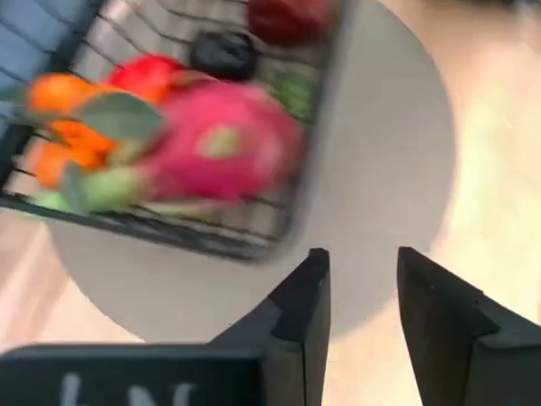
Compute the depth of the green leaf near (120,114) in camera coordinates.
(A) 16.3cm (B) 22.9cm
B
How big is the green leaf near (120,114) along its longest side?
(A) 1.3cm (B) 3.3cm (C) 5.2cm (D) 2.1cm
C
Would the green leaf near (120,114) make it through a 7cm-wide passage?
(A) Yes (B) No
A
